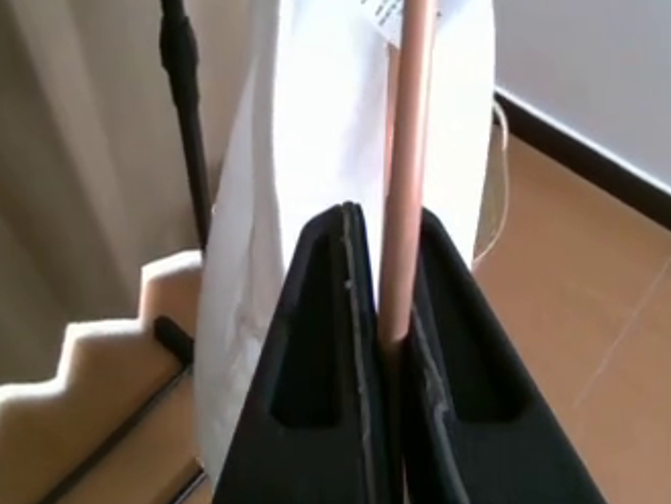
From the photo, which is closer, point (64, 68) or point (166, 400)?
point (64, 68)

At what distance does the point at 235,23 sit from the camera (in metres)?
1.103

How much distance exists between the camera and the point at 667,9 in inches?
49.19

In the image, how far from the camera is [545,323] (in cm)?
136.6

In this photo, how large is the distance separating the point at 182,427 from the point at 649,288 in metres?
1.015

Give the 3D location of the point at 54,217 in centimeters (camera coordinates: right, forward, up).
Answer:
(-45.7, 106.1, 5.7)

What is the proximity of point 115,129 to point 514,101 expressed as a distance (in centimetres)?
96.8

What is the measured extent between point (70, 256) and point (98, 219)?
0.301 ft

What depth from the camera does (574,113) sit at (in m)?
1.532

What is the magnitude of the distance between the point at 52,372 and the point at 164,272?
12.22 inches

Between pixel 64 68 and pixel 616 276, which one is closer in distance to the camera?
pixel 64 68

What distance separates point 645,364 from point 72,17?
3.927 ft

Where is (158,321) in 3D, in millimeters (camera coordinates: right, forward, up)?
(-365, 1351, -142)

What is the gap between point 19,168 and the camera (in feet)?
3.129

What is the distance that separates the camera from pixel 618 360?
1327 mm

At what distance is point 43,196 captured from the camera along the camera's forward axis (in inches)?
40.09

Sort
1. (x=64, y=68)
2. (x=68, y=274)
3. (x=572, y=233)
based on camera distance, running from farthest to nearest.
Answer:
1. (x=572, y=233)
2. (x=68, y=274)
3. (x=64, y=68)

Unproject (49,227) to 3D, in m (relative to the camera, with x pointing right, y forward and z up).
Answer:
(-0.469, 1.073, 0.041)

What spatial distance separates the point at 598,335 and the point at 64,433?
1067 millimetres

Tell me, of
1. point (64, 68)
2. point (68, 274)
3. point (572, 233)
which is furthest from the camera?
point (572, 233)

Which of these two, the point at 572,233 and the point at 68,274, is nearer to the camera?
the point at 68,274

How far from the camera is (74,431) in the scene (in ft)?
4.033

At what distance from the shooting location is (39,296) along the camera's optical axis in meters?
1.162
